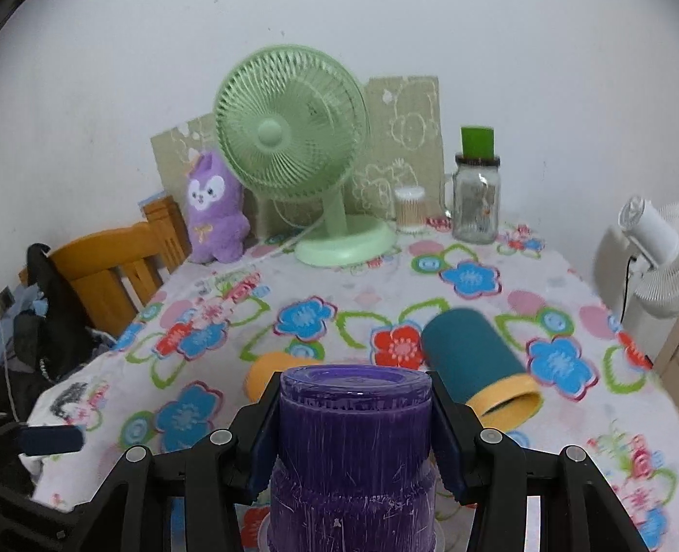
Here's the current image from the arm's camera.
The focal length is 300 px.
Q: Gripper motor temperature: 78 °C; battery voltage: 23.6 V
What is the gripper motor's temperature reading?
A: 78 °C
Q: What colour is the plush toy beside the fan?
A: Purple with a white face
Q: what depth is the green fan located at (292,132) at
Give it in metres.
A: I'd estimate 0.315 m.
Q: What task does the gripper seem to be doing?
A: It seems to be grasping an upside-down cup, perhaps to pick it up or set it down.
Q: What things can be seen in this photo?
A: A desk fan, a plush toy, a glass jar with a handle, a small ridged container, cups, a wooden chair and a patterned tablecloth are in view.
